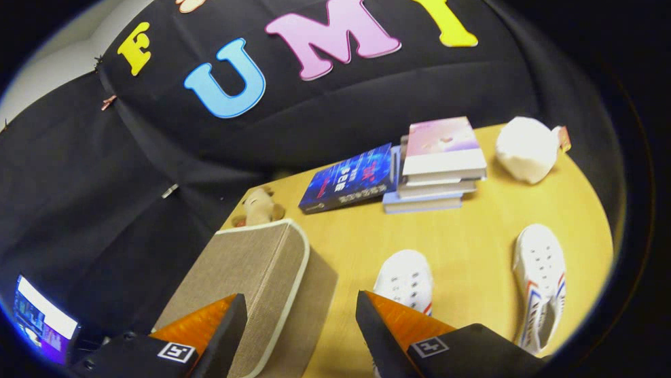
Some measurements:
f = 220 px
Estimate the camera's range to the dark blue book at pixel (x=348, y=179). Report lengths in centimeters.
That's 56.2 centimeters.

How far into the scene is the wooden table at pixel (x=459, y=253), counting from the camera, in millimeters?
I'd say 327 millimeters.

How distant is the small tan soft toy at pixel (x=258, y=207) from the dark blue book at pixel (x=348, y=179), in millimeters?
Roughly 301 millimeters.

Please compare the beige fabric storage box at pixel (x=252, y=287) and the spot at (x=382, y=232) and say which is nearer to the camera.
The beige fabric storage box at pixel (x=252, y=287) is nearer.

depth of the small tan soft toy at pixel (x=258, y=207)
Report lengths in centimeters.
65.9 centimeters or so.

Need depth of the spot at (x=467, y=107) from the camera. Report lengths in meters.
Around 0.647 meters.

